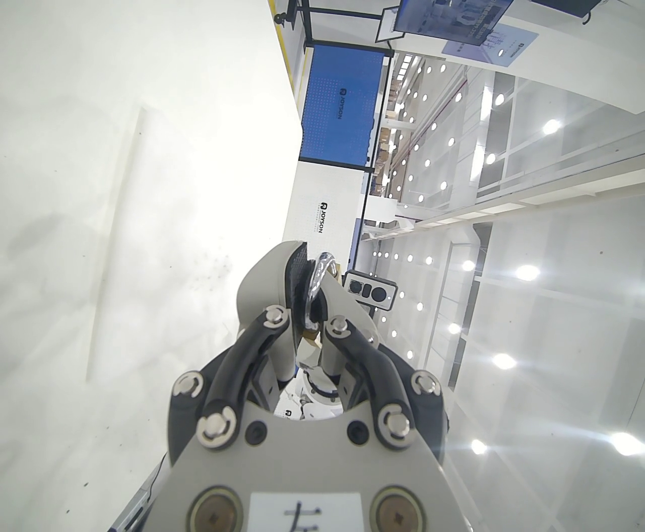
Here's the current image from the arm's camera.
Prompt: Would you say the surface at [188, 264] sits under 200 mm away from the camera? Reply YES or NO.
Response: NO.

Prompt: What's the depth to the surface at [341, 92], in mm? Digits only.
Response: 2781

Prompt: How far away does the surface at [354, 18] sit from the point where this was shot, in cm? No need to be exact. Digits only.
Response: 232

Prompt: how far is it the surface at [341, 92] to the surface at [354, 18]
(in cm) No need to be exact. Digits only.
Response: 69

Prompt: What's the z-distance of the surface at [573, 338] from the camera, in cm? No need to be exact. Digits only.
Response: 263

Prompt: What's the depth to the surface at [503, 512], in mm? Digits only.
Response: 2930

